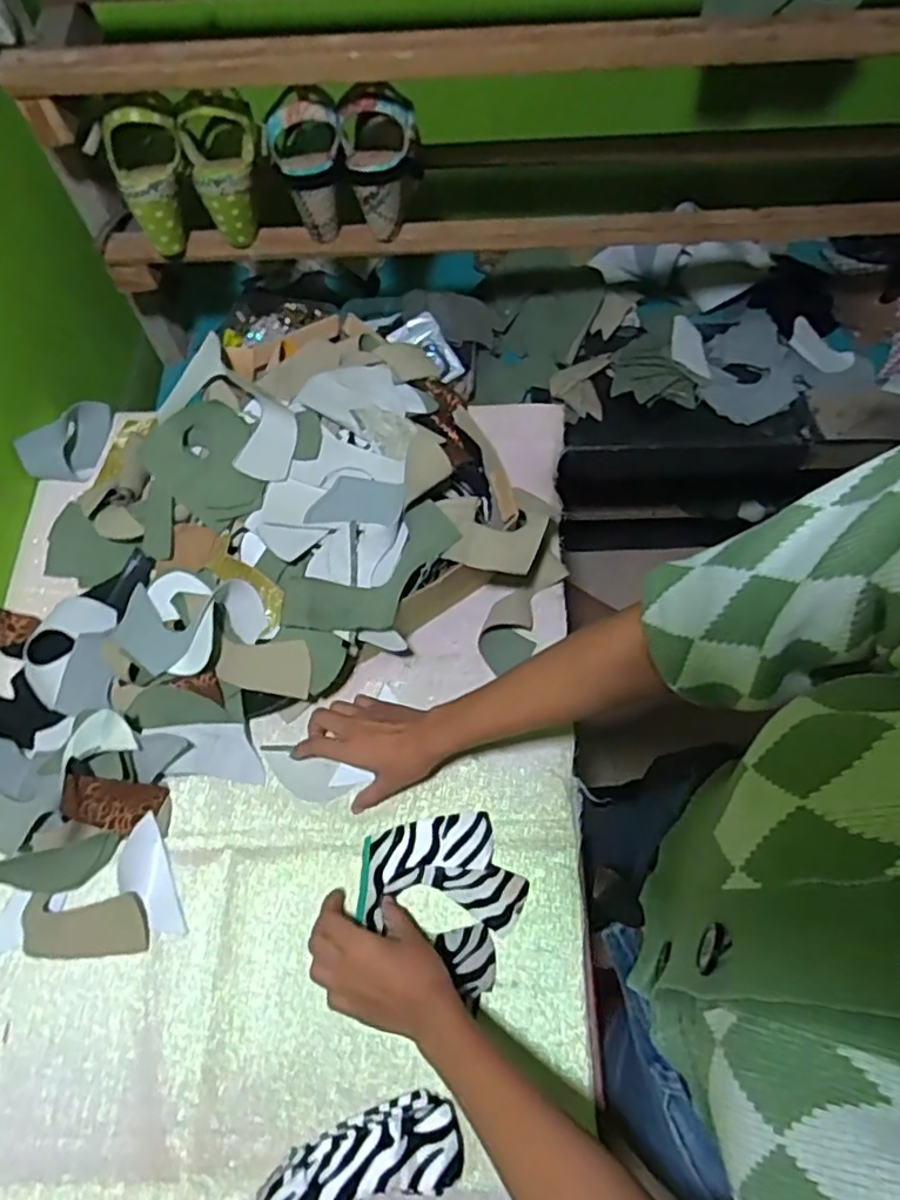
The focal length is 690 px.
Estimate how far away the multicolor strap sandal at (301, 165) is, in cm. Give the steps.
Edge pixels: (315, 87), (315, 241)
Actual size across the line of sight ≈ 17.0 cm
Size in the image = 241 − 87 = 154 px
Distance from the camera = focal length × actual size / size in the image = 690 × 17.0 / 154 = 76.2 cm
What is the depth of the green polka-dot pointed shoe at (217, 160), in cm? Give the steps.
Edge pixels: (210, 91), (239, 249)
Actual size across the line of sight ≈ 17.9 cm
Size in the image = √((239 − 210)² + (249 − 91)²) = 161 px
Distance from the camera = focal length × actual size / size in the image = 690 × 17.9 / 161 = 76.7 cm
